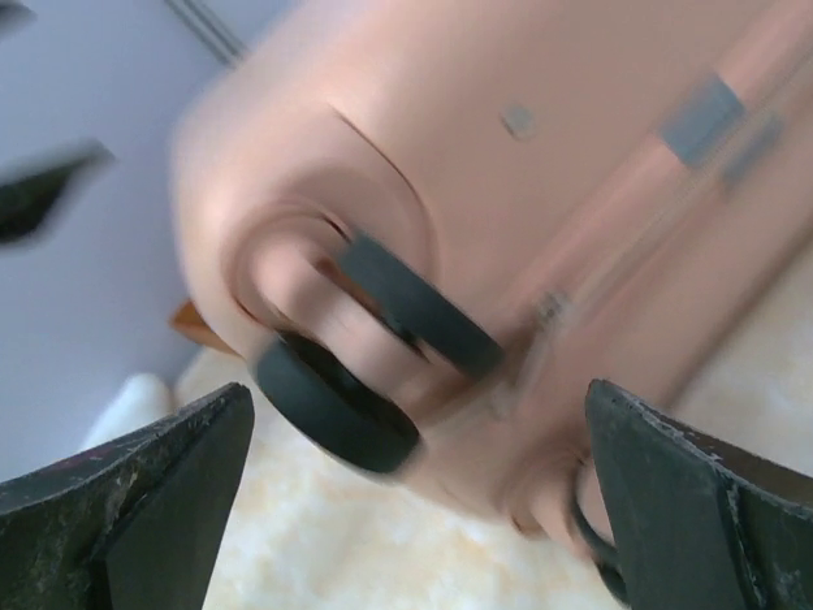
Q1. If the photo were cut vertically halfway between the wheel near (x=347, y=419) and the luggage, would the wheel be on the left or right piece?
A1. left

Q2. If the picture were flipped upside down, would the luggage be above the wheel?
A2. no

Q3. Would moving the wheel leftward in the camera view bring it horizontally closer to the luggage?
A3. no

